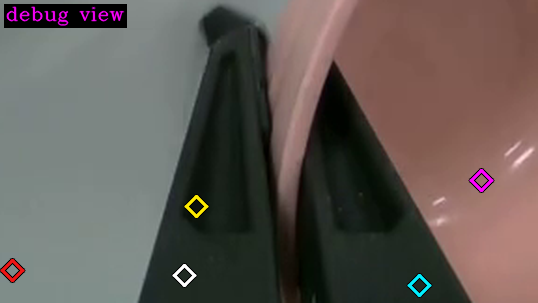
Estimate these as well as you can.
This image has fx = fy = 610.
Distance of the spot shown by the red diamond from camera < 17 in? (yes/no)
Yes.
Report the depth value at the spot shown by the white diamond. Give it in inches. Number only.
2.9
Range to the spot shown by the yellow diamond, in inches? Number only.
3.3
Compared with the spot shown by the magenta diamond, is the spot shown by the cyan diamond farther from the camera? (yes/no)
No.
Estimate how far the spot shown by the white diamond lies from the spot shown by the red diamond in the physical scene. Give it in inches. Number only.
5.8
